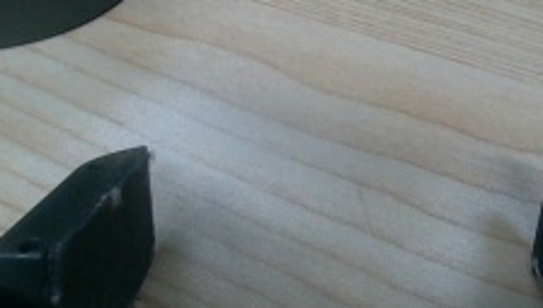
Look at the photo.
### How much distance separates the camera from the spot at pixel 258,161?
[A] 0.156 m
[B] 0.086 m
[A] 0.156 m

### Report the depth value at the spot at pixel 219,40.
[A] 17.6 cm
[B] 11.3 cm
[A] 17.6 cm

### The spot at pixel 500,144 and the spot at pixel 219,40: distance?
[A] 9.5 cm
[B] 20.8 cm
[A] 9.5 cm

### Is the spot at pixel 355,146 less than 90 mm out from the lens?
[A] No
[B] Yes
[A] No

